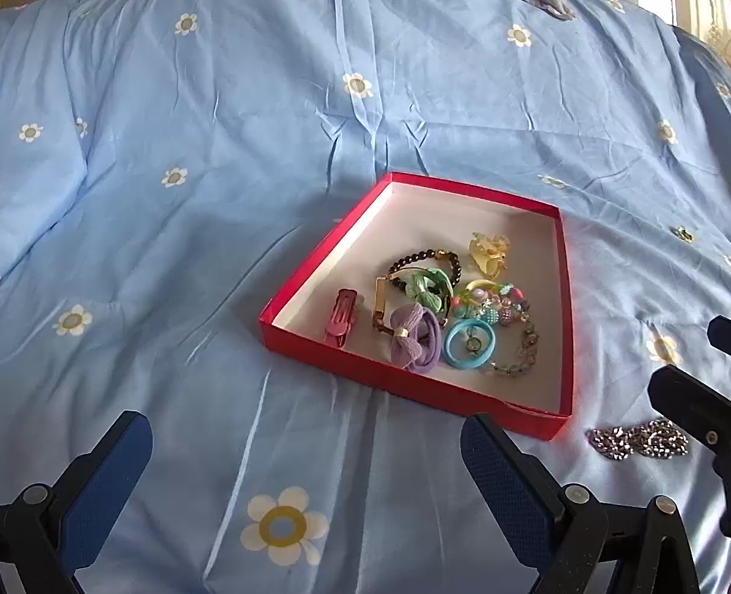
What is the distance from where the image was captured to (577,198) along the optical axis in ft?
1.410

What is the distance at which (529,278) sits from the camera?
0.320 meters

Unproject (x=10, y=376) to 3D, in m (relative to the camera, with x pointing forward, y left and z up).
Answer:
(0.237, 0.351, -0.078)

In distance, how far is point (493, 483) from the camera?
88 millimetres

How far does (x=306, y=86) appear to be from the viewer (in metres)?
0.502

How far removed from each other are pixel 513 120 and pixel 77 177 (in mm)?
775

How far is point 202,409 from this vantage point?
8.55 inches

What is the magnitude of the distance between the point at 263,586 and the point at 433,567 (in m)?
0.085

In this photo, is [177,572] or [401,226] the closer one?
[177,572]

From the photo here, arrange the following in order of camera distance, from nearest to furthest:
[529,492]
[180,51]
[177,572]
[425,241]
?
[529,492] < [177,572] < [425,241] < [180,51]

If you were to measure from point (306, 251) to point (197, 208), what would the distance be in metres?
0.212

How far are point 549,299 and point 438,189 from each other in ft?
0.649

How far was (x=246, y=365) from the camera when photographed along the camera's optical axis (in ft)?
0.795

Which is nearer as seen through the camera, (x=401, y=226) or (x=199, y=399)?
(x=199, y=399)

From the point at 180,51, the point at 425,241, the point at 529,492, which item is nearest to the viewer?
the point at 529,492

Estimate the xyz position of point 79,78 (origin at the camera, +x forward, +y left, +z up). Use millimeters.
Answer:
(485, 551, 461)

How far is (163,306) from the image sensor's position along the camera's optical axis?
30.8cm

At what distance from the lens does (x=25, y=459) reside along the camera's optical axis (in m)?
0.180

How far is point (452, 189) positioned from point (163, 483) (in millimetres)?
408

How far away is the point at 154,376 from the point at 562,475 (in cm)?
28.4

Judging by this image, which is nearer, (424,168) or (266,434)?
(266,434)

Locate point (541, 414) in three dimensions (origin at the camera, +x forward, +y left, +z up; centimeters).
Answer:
(18.7, -10.2, -6.4)

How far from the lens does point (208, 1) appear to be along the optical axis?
442mm
